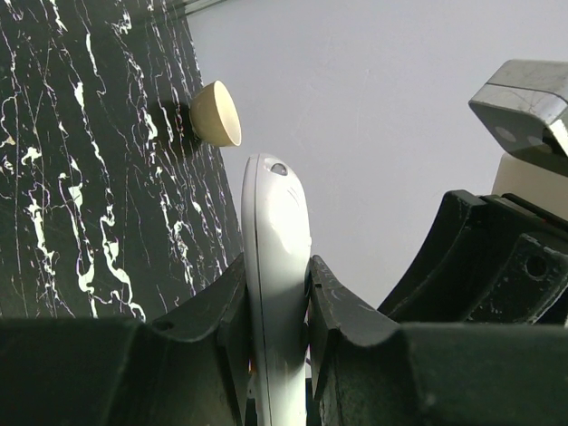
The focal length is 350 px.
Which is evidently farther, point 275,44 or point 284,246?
point 275,44

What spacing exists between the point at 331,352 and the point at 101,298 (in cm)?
29.7

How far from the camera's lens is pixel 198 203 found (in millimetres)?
563

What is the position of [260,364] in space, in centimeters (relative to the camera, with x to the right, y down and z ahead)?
(-0.7, 4.7, 10.8)

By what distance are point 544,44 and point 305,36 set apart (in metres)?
0.46

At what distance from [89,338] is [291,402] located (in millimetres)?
93

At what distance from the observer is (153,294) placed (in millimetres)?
386

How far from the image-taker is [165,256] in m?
0.43

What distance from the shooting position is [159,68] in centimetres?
54.3

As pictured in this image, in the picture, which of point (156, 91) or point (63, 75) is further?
point (156, 91)

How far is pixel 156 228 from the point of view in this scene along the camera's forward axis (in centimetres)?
42.4

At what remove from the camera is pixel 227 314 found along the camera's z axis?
0.274 ft

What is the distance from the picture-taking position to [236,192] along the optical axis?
29.73 inches

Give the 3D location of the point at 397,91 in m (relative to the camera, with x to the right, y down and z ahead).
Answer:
(0.233, -0.250, 0.725)

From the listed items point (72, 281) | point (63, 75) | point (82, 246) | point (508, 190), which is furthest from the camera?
point (63, 75)

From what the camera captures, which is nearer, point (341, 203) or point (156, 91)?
point (156, 91)

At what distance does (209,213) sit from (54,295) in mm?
340

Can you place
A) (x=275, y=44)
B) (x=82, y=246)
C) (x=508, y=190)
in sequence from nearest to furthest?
1. (x=508, y=190)
2. (x=82, y=246)
3. (x=275, y=44)

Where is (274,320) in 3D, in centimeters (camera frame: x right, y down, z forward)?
(-0.3, 3.2, 10.4)

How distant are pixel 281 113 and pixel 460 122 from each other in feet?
1.21

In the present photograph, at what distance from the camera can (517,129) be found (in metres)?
0.14

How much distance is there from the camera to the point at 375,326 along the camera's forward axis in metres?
0.07

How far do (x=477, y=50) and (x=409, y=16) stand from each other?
15.1 cm
